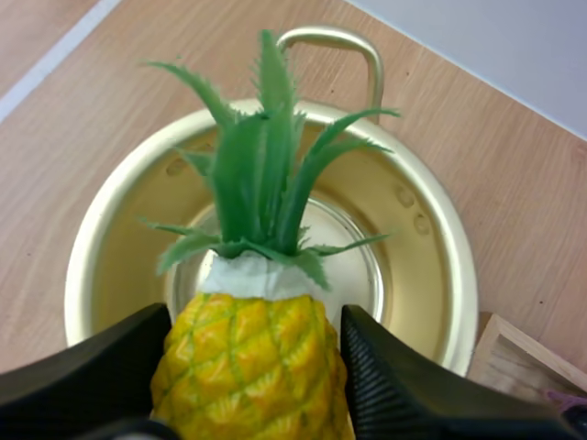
The spot at (559, 232) is more remote from the camera than the spot at (547, 390) by three centimetres.
The camera's distance to the green crown at pixel (261, 184) comes out to ten centimetres.
The spot at (426, 206) lies at roughly fifteen centimetres from the camera.
The distance from the spot at (369, 297) to the spot at (559, 232) is thirteen centimetres.
